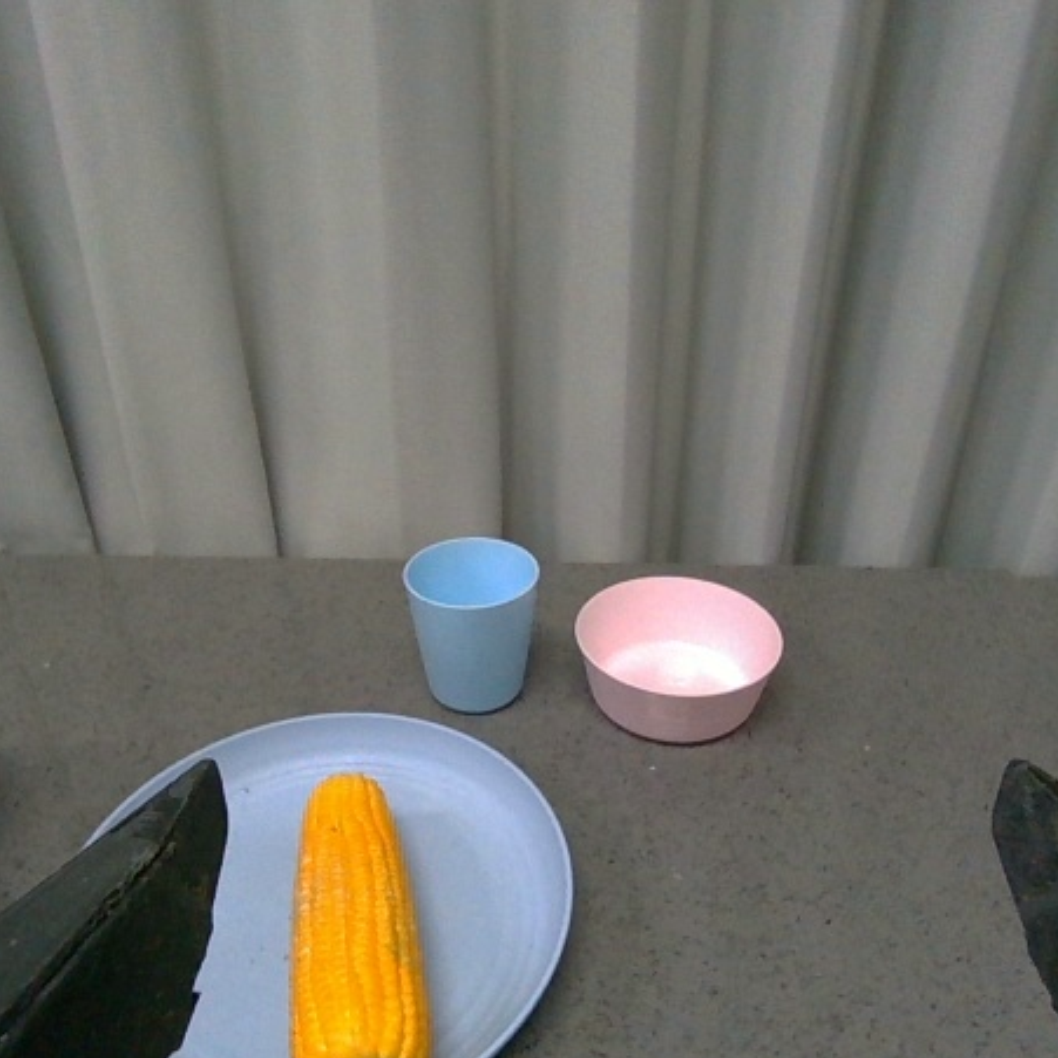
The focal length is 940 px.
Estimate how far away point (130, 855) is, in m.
0.08
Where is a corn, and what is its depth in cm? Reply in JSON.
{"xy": [360, 1007], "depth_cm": 33.3}
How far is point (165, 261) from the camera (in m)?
0.60
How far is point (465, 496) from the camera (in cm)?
69.5
